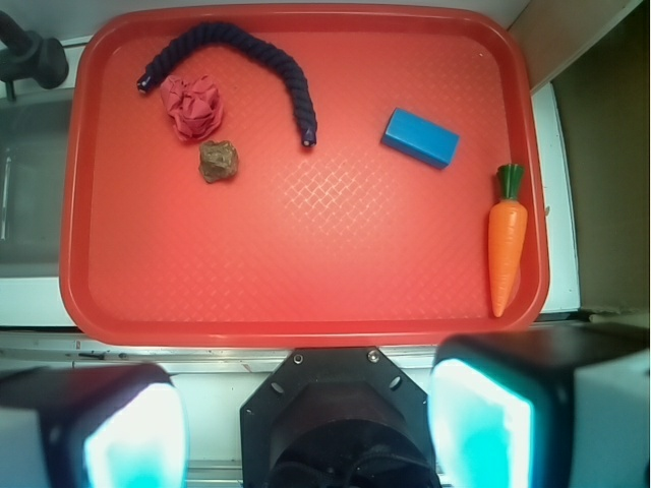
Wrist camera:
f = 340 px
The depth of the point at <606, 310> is 26.3 cm.
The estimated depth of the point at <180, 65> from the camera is 29.3 cm.
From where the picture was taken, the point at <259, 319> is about 27.8 cm away.
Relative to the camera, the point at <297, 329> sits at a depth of 26.6 cm.
